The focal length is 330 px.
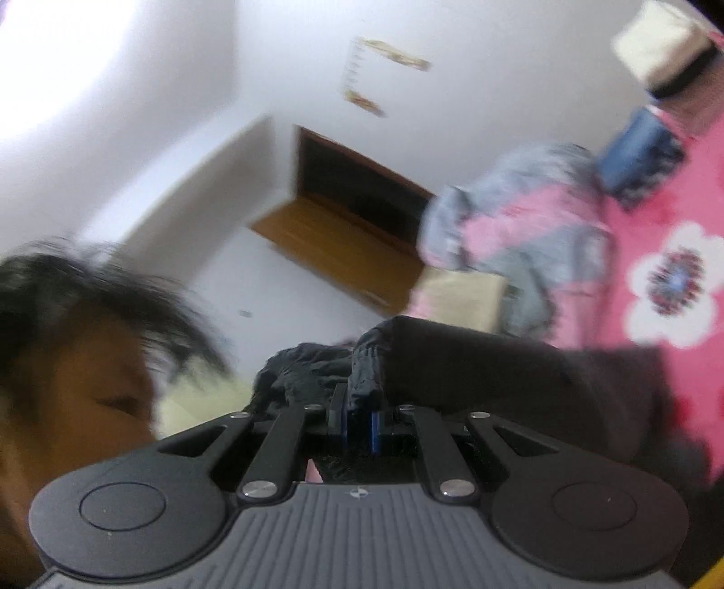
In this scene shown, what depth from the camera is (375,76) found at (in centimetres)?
164.6

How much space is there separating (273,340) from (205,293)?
0.682m

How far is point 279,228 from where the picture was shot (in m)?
2.550

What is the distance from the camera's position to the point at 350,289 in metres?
2.456

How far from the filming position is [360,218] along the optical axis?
278.7 cm

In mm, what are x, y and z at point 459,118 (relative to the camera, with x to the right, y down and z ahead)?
(571, -1092, 1626)

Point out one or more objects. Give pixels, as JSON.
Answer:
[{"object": "pink bed", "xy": [670, 218]}]

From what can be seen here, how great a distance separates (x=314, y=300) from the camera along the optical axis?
8.705 feet

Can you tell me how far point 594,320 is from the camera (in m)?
0.540

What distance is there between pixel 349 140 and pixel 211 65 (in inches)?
46.63

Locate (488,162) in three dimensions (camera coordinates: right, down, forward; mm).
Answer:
(771, -882, 1767)

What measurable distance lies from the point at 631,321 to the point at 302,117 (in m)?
2.398

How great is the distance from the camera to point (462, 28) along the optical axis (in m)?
1.165

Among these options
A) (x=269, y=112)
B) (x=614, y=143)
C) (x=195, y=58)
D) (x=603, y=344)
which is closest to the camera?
(x=603, y=344)

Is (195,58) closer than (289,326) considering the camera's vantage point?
Yes

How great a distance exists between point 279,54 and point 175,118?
850 millimetres

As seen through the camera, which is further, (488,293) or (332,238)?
(332,238)

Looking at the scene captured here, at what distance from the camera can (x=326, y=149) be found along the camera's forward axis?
2341 millimetres
